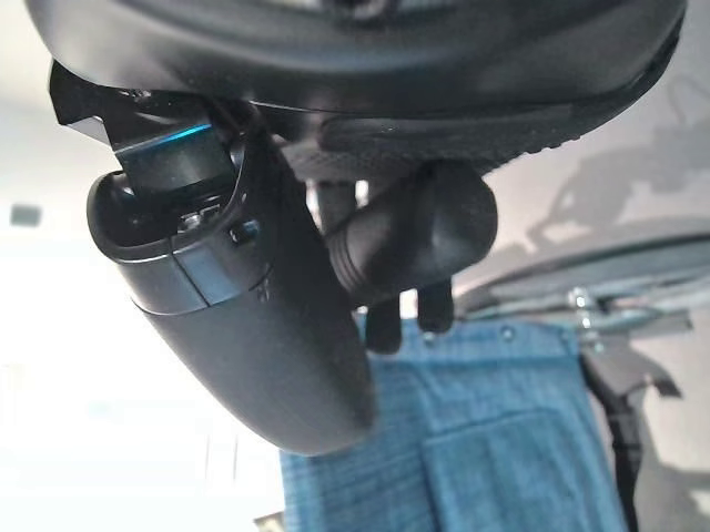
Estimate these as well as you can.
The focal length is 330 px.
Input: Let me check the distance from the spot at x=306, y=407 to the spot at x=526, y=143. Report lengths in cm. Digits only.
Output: 7
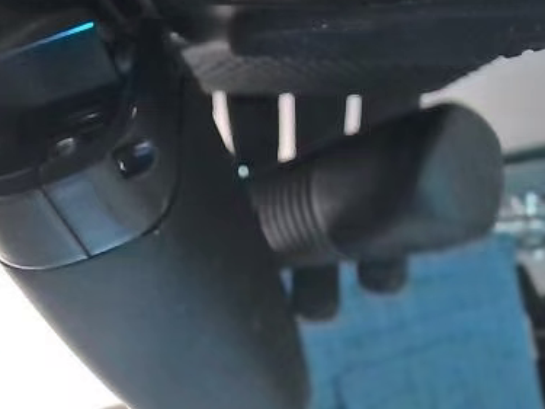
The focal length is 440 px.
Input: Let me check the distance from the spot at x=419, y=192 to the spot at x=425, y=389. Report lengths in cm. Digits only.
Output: 20
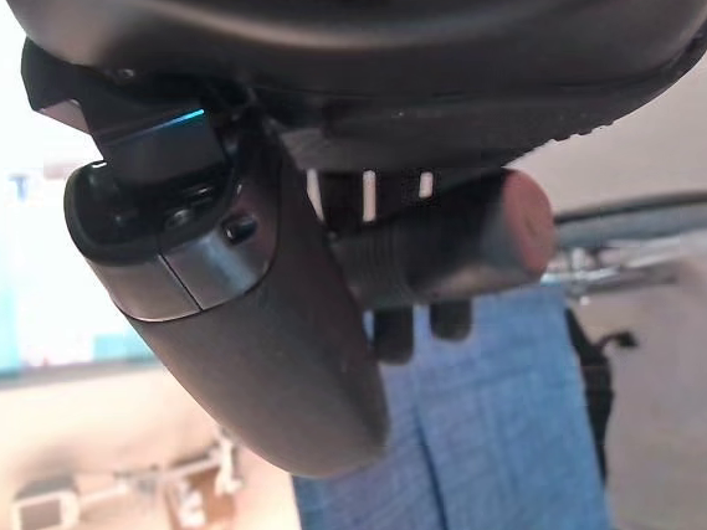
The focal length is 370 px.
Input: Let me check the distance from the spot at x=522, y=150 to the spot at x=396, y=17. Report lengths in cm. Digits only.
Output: 4
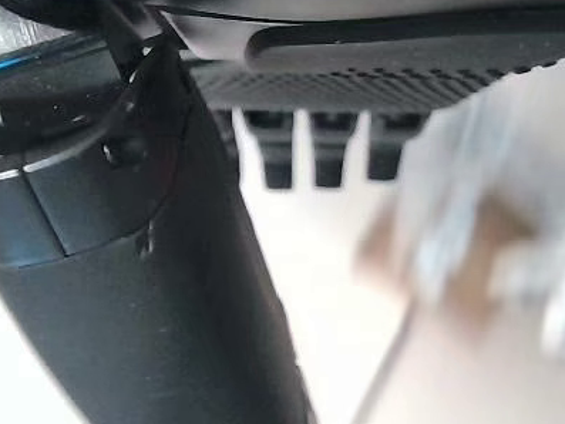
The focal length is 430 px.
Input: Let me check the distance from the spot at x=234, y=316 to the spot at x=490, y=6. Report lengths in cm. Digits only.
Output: 6
